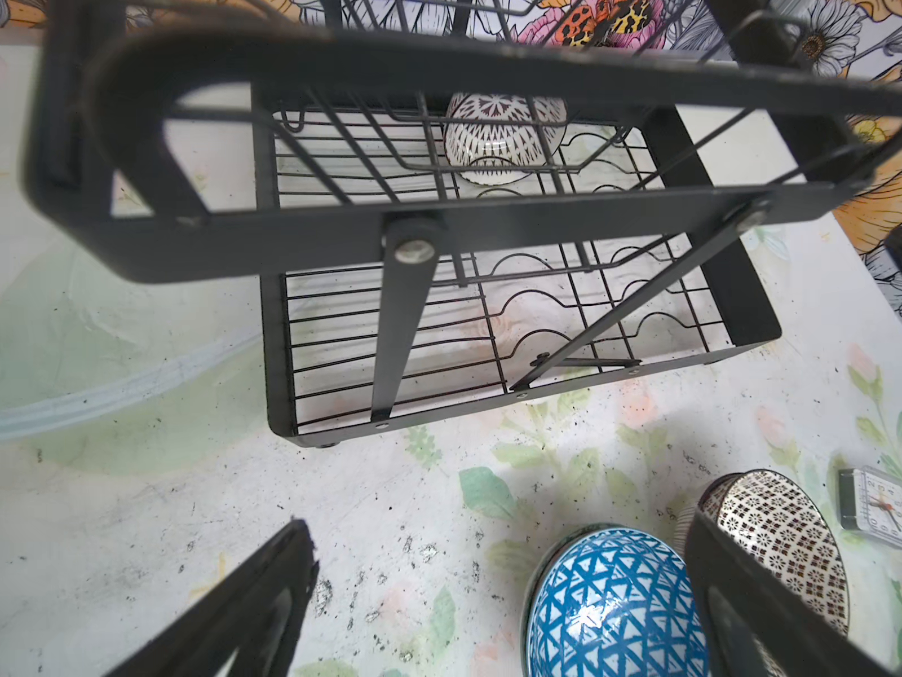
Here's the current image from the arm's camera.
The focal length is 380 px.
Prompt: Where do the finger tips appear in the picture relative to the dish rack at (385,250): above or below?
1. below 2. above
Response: 1.

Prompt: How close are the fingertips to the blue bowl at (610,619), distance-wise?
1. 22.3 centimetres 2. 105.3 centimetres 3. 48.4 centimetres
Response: 1.

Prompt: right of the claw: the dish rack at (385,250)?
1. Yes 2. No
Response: 2.

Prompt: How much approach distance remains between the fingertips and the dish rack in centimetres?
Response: 1.4 centimetres.

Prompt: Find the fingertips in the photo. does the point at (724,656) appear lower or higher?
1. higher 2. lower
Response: 2.

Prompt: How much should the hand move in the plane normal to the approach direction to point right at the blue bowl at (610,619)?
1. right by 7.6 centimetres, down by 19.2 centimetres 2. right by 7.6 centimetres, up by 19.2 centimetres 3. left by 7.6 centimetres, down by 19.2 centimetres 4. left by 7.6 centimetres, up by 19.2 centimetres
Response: 1.

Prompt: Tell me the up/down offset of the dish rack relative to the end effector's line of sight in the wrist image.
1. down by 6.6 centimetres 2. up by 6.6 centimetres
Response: 2.

